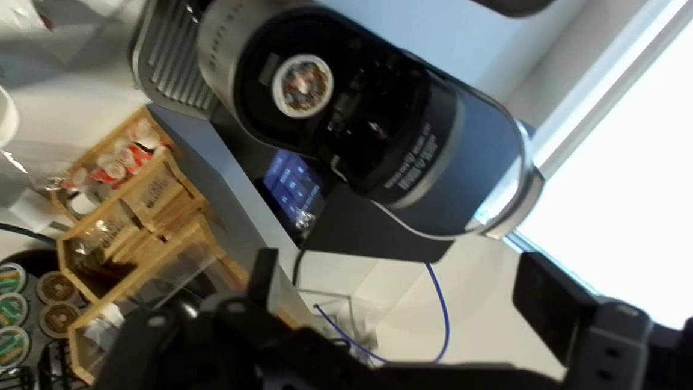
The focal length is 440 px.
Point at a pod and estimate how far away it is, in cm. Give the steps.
Pixel: (302, 85)
Opposite edges: (279, 110), (326, 63)
Size in the image = √((326 − 279)² + (110 − 63)²) = 66 px
True size ≈ 5.1 cm
Depth = focal length × true size / size in the image = 440 × 5.1 / 66 = 34.0 cm
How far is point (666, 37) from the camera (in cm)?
74.2
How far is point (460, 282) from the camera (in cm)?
95.8
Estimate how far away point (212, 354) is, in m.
0.113
